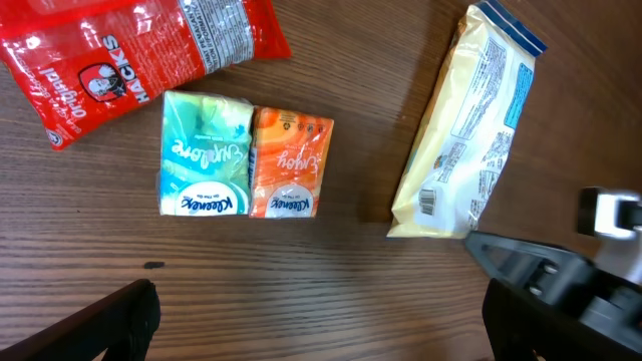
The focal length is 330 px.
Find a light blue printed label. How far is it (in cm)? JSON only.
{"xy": [525, 74], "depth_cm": 31.1}
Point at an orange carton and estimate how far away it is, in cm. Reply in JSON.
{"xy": [291, 144], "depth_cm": 21.6}
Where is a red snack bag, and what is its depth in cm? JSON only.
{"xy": [96, 53], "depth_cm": 14.7}
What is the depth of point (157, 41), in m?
0.158
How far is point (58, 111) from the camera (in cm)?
14.9
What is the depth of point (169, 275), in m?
0.233
